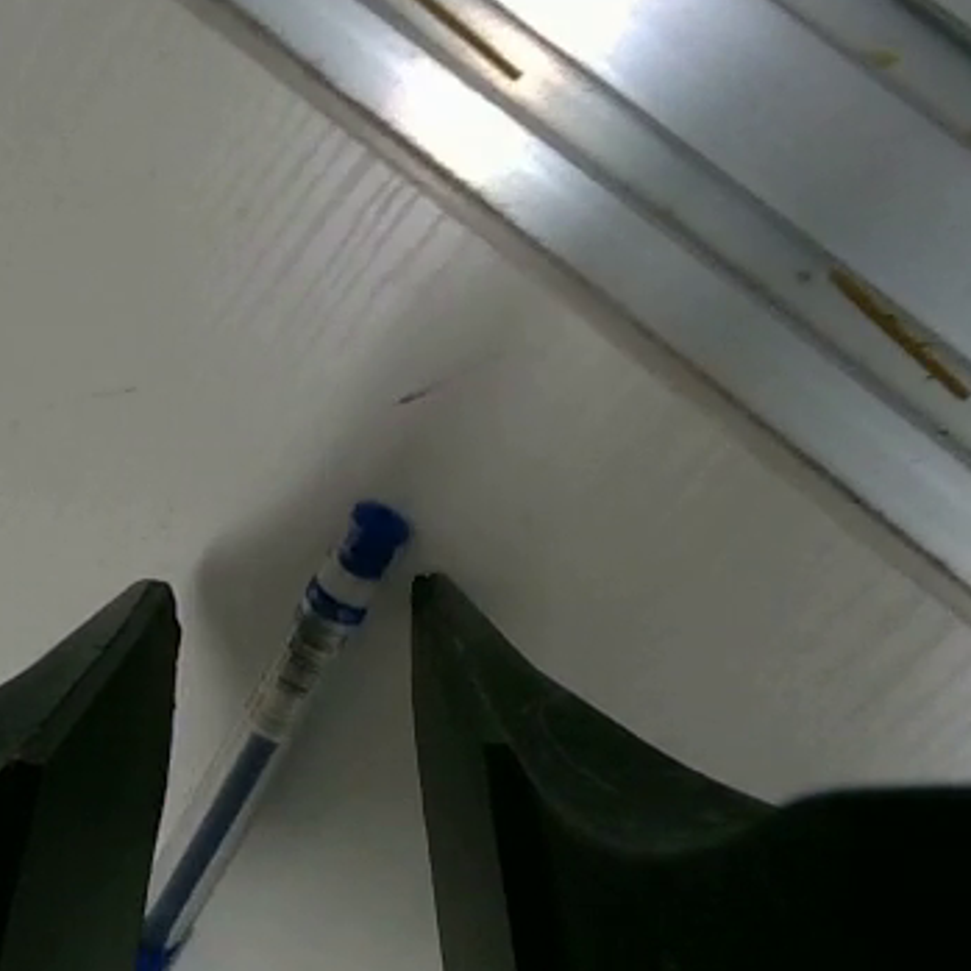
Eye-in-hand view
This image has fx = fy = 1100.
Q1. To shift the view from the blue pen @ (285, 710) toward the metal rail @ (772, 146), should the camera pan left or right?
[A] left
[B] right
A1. [B] right

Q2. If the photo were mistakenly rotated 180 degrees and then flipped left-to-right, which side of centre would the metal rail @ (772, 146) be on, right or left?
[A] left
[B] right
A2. [B] right

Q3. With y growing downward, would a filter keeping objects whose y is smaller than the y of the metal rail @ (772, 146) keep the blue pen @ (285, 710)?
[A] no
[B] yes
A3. [A] no

